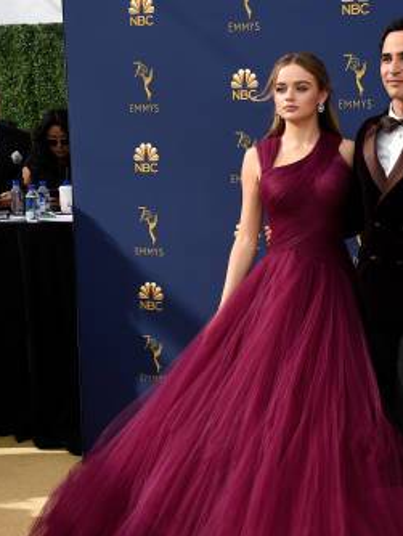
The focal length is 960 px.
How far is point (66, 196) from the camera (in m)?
5.742
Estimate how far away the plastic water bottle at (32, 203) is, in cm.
544.9
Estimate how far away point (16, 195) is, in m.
5.723
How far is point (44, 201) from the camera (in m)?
5.629
